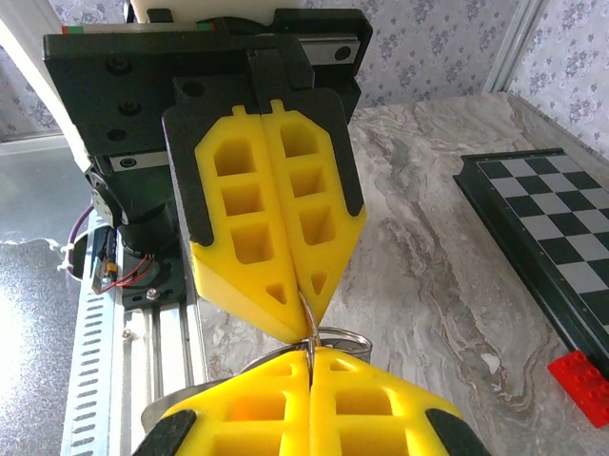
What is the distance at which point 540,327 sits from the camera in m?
0.42

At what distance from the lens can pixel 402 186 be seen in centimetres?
58.4

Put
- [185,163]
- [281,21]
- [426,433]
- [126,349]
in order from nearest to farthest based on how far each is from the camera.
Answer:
[426,433], [185,163], [281,21], [126,349]

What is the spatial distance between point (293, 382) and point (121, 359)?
0.38 m

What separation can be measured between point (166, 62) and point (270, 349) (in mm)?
339

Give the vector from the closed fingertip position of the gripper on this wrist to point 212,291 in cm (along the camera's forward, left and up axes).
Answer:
(0.9, 2.7, 1.8)

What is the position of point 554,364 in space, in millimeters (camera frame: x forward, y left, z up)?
(381, -257, -141)

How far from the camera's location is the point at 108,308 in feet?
1.38

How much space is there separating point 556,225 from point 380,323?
0.27 metres

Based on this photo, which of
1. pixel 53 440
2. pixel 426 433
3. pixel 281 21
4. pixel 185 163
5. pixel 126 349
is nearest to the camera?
pixel 426 433

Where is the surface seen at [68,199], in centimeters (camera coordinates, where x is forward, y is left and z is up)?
(53.7, 34.5, 4.2)

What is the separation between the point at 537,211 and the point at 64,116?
22.41 inches

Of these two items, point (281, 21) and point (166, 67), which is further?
point (281, 21)

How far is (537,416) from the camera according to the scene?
1.173ft

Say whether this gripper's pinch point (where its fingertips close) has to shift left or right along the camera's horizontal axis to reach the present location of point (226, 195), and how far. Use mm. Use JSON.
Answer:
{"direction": "left", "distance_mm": 22}

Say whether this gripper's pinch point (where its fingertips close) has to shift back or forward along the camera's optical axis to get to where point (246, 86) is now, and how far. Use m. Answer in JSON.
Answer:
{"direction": "forward", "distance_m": 0.019}

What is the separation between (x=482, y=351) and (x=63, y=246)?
20.65 inches

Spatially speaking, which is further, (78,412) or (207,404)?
(78,412)

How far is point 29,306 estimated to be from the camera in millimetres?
419

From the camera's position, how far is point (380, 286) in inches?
17.89

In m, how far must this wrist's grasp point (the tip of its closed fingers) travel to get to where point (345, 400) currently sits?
0.02

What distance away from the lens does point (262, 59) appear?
0.11 meters

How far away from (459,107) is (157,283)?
0.67 meters

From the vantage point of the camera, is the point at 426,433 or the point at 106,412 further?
the point at 106,412

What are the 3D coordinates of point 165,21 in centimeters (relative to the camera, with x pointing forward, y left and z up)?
(12.6, 4.8, 7.1)

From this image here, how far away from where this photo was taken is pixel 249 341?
40.0cm

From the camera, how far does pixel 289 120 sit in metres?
0.11
